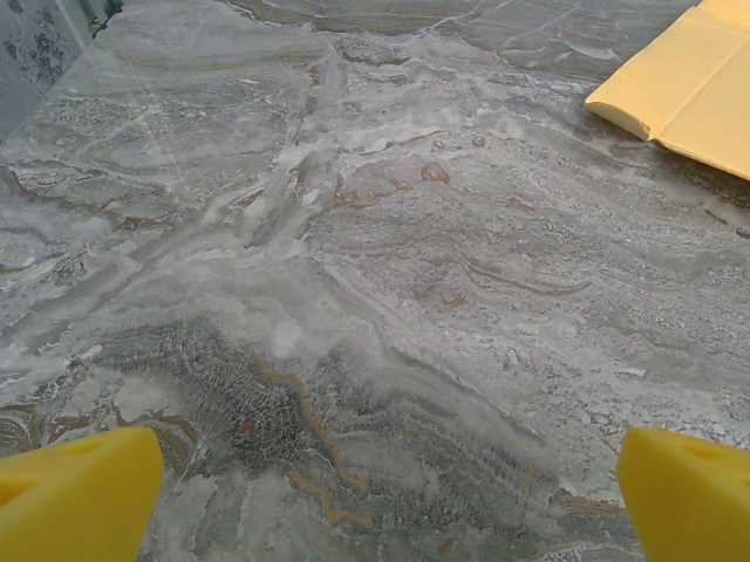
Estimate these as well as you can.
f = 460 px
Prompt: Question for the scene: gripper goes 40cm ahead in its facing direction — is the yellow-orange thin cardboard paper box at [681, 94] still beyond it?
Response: no

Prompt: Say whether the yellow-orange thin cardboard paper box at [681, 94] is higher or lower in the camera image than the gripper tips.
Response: In the camera image, the yellow-orange thin cardboard paper box at [681, 94] appears higher than the gripper tips.

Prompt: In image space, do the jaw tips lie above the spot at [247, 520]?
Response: Yes.

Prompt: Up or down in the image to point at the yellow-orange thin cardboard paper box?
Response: To face the yellow-orange thin cardboard paper box head-on, the arm should shift in its camera frame up.

